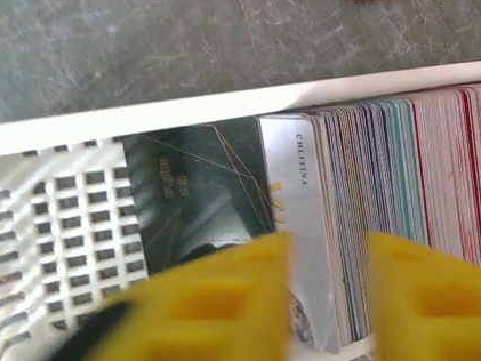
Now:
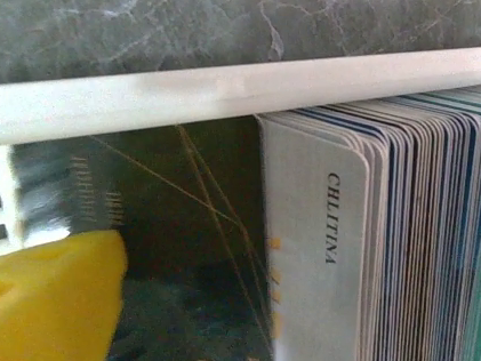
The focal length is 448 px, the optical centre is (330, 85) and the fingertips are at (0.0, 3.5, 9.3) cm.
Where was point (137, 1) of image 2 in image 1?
[197, 78]
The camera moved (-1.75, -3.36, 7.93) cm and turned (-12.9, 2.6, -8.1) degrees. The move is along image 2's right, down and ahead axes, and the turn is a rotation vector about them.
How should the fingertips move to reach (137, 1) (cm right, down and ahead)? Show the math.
Same point in image 1: (197, 78)
Lens distortion: small
Corrected for the turn = (197, 78) rotated by (12.9, -2.6, 8.1) degrees = (179, -47)
Parallax in y = -47 - 1 = -48 px
Pixels from centre = -47 - 85 = -132 px
Depth = (focal length * move down - pixels from centre * move ahead) / parallax = (448 * (-3.36) - (-132) * 7.93) / (-48) = (-1505.28 - (-1046.76)) / (-48) = -458.52 / (-48) = 9.6 cm
Right of the camera = (x - centre x) * depth / focal length = (137 - 330) * 9.6 / 448 = -4.1 cm
Down from the camera = (y - centre y) * depth / focal length = (1 - 85) * 9.6 / 448 = -1.8 cm
Offset = (right, down, depth) - fingertips = (-4.1, -1.8, 9.6) - (0.0, 3.5, 9.3) = (-4.1, -5.3, 0.3) cm
Would the fingertips close on that exact spot? no
